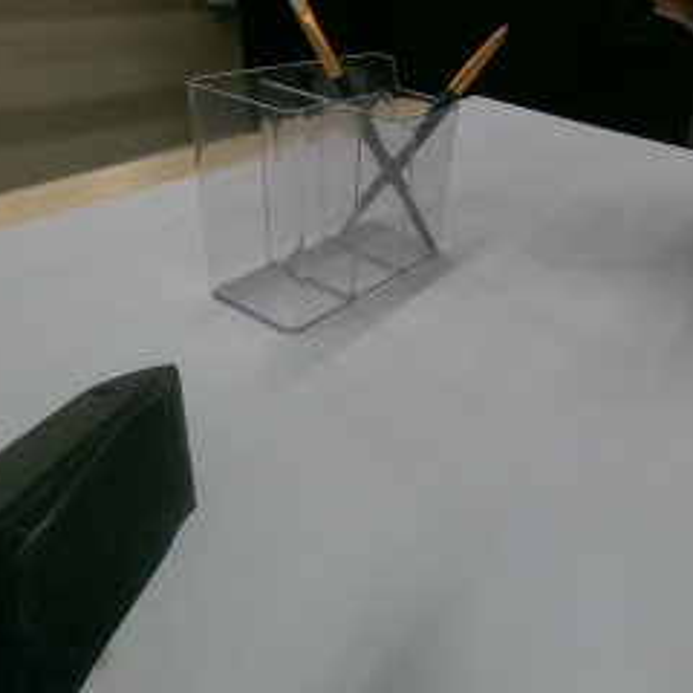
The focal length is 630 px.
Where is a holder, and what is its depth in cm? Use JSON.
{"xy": [321, 166], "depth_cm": 25.9}
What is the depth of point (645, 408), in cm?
26.8
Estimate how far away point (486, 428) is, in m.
0.248
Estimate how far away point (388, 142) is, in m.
0.289
